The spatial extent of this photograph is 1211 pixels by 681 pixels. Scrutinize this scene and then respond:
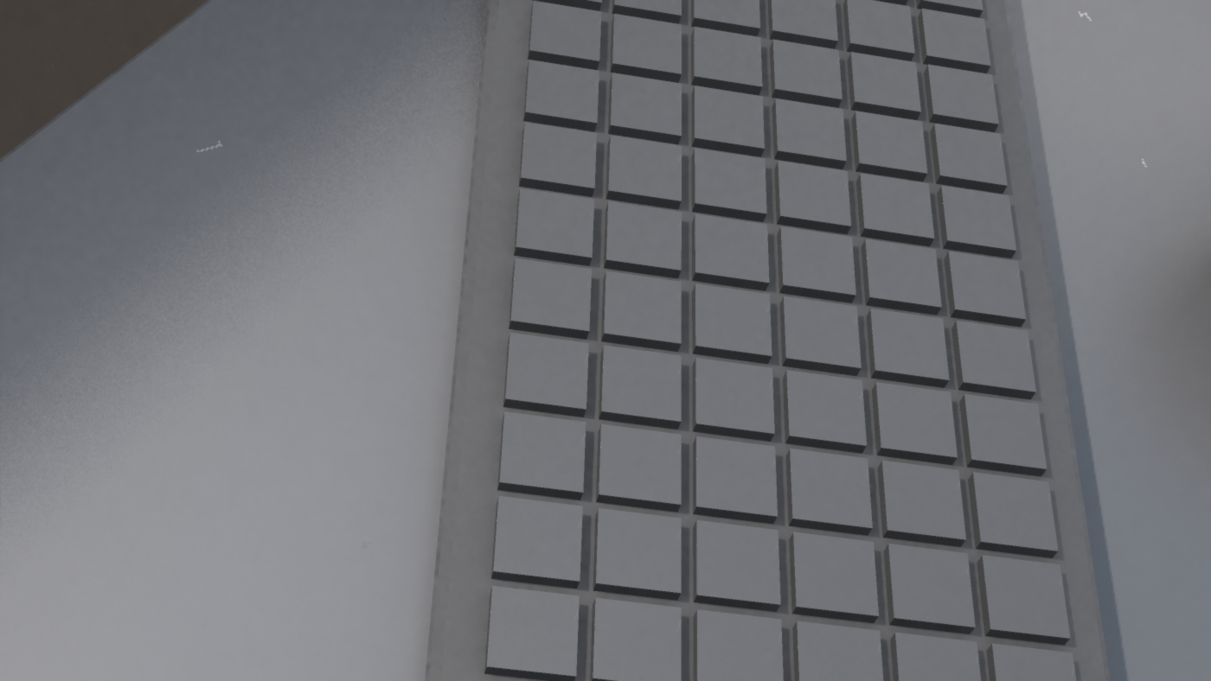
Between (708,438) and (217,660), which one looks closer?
(217,660)

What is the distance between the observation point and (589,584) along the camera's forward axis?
1.104 ft

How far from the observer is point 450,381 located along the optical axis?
0.374 meters

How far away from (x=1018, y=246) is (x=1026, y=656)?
104 millimetres

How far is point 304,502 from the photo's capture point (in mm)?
351

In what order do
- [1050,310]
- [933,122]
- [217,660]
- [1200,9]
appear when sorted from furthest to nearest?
[1200,9] → [933,122] → [1050,310] → [217,660]

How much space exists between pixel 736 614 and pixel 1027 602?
58 millimetres

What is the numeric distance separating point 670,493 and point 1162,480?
118mm

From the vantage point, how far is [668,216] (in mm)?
389

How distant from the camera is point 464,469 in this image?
346 mm

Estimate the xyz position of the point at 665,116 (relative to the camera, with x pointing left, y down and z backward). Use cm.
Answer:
(-1.3, -5.0, -40.6)

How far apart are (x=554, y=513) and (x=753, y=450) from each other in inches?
1.72

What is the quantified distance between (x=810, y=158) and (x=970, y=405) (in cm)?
7.0

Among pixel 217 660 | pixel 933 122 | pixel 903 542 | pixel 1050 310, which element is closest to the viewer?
pixel 217 660

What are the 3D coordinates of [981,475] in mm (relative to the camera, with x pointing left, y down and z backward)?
(-75, 27, -365)

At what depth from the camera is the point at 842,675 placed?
1.090 ft

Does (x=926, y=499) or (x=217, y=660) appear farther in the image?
(x=926, y=499)

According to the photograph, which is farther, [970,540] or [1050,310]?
[1050,310]

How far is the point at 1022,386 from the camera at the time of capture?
38.0 centimetres

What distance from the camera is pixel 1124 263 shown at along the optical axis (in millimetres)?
430

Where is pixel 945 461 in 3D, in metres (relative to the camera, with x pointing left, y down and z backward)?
(-0.069, 0.024, -0.367)

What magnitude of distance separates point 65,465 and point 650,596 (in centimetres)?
11.4

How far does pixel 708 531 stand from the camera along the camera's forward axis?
1.131 ft
